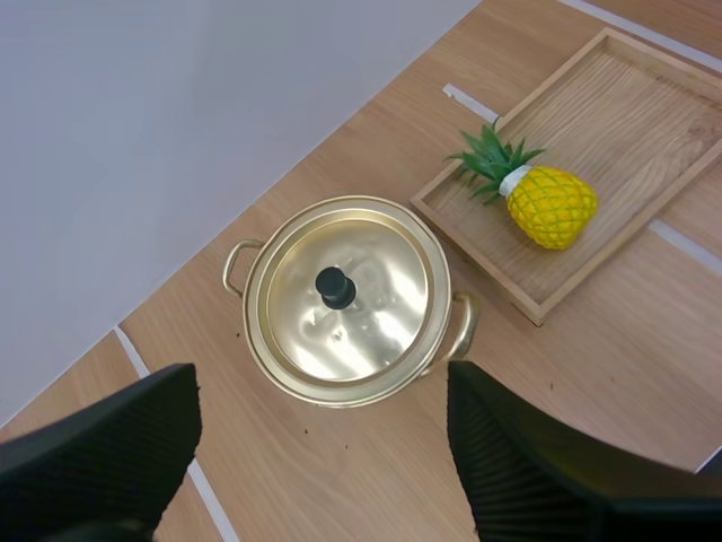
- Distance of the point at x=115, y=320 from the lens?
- Its depth is about 48.4 centimeters.
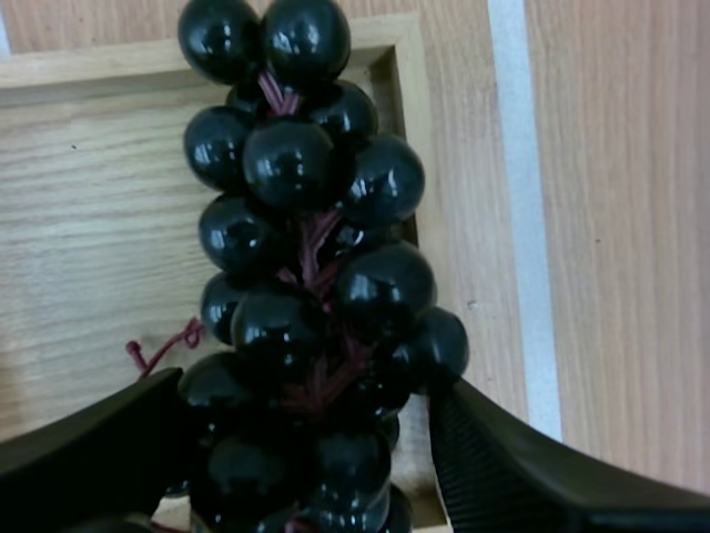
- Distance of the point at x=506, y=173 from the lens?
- Its depth is about 14.5 centimeters.
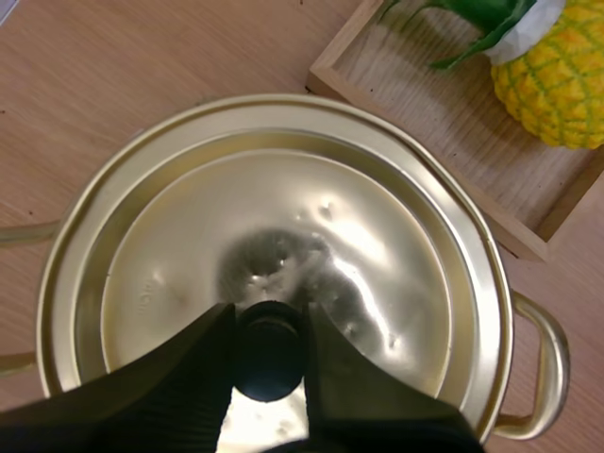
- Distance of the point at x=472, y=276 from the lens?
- Its depth is about 13.4 centimeters.
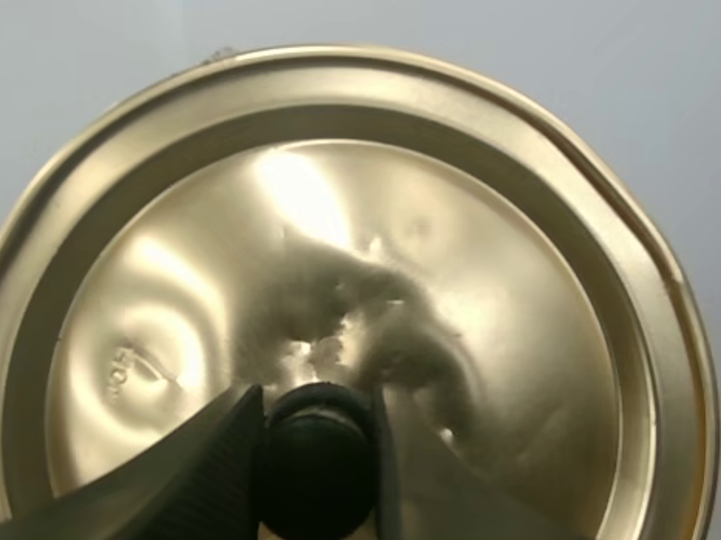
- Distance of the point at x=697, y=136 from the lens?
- Its depth is about 41.2 centimeters.
